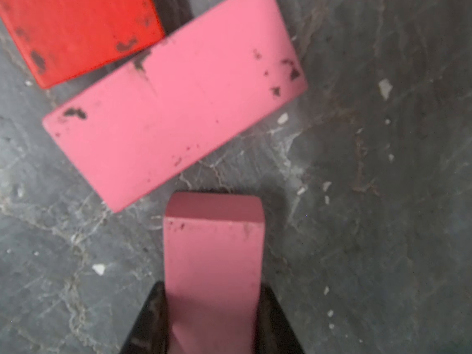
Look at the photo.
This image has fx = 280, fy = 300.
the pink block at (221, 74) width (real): 29 mm
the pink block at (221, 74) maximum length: 61 mm
